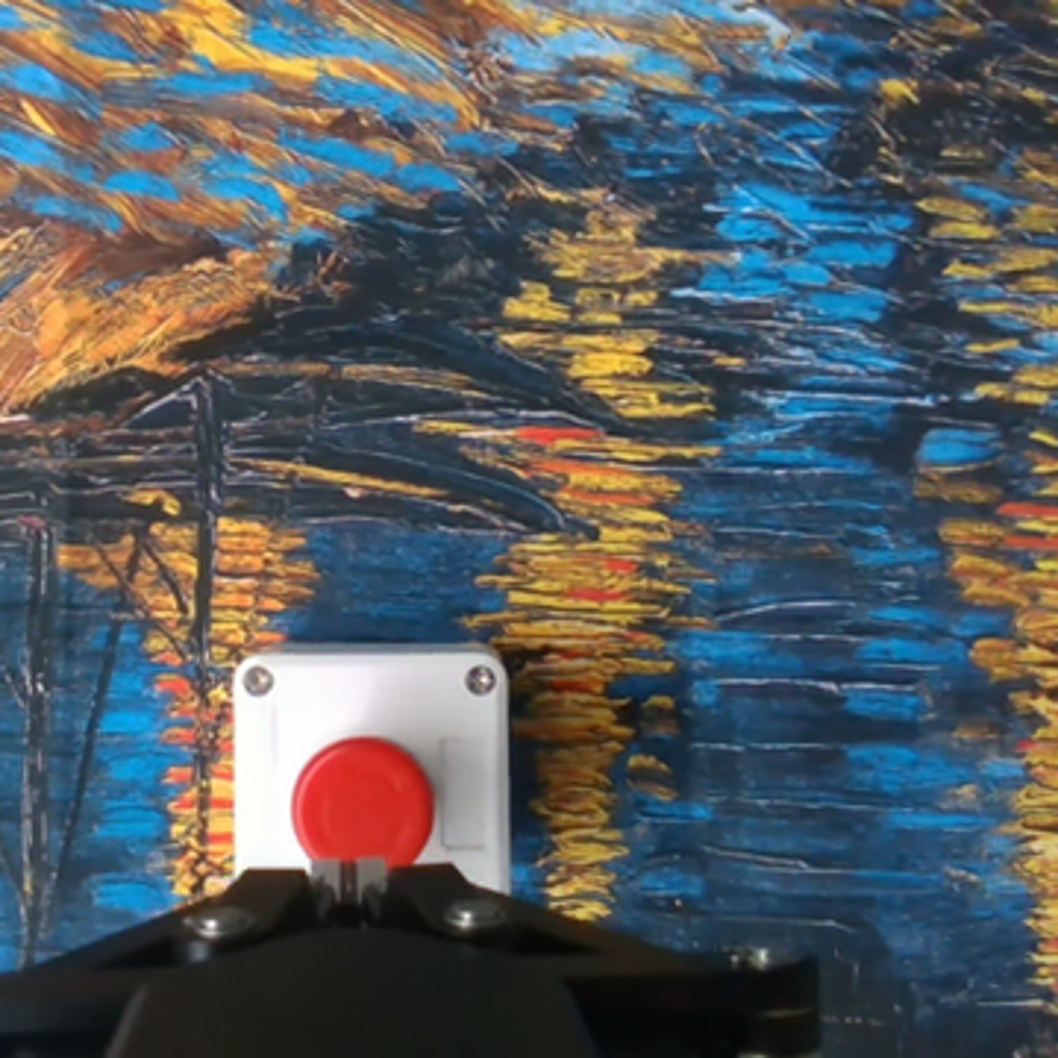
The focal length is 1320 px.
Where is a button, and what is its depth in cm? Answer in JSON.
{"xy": [360, 794], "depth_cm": 29.7}
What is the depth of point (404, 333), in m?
0.381
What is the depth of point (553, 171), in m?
0.380
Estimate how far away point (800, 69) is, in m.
0.377
